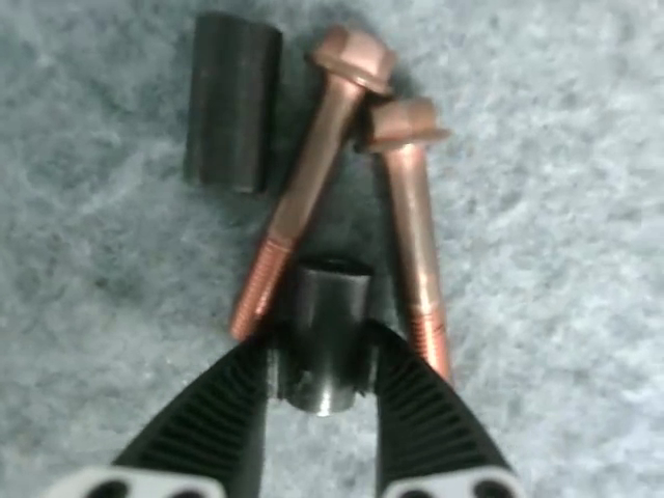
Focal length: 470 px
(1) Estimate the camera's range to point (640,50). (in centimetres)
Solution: Approx. 10.5 centimetres.
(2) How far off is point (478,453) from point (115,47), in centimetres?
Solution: Approx. 11.3 centimetres.
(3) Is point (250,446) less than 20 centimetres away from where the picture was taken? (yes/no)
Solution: Yes.
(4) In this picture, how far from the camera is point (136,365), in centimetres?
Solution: Approx. 12.3 centimetres.
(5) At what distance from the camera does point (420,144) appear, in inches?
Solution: Approx. 4.1 inches.
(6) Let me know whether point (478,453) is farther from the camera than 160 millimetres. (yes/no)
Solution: No.
